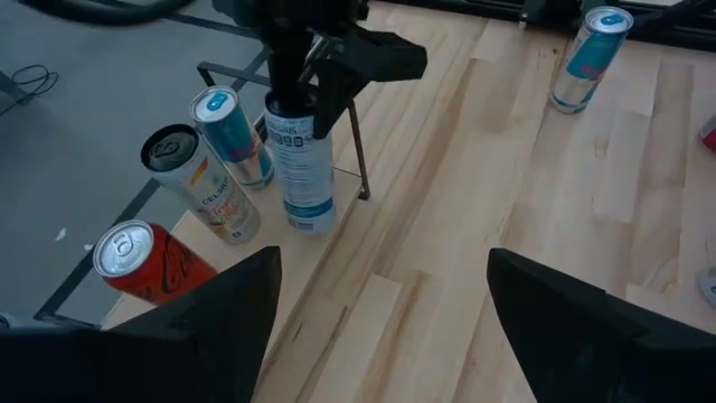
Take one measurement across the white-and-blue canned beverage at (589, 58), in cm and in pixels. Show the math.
Actual span ≈ 5.4 cm
Endpoints: (571, 48), (607, 68)
Span in the image = √((607 − 571)² + (68 − 48)²) = 41 px
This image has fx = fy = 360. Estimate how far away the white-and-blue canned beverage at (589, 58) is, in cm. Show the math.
Distance from the camera = focal length × actual span ÷ span in the image = 360 × 5.4 ÷ 41 = 47.4 cm
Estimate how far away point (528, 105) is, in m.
0.558
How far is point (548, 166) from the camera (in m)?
0.500
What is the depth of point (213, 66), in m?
0.410
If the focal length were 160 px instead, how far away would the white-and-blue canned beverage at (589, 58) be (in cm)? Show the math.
Distance from the camera = focal length × actual span ÷ span in the image = 160 × 5.4 ÷ 41 = 21.1 cm
